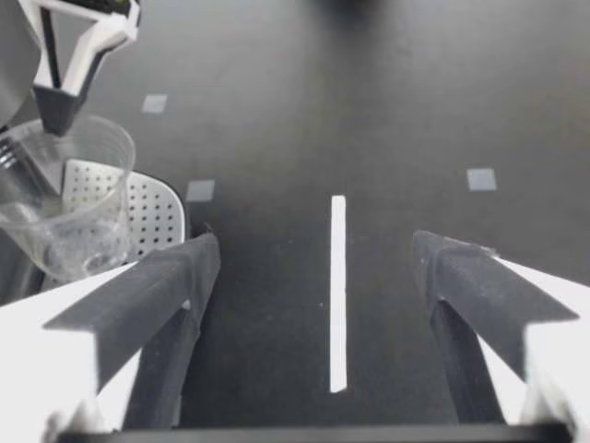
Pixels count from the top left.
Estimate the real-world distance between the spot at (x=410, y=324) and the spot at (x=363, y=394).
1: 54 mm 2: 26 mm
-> 1: 54 mm
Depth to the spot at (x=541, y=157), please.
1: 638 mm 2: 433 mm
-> 2: 433 mm
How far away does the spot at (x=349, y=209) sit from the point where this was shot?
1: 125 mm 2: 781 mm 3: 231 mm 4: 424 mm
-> 4: 424 mm
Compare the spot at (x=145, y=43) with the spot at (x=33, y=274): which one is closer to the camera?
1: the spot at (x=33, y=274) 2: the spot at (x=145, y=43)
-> 1: the spot at (x=33, y=274)
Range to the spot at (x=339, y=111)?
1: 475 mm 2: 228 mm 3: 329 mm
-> 1: 475 mm
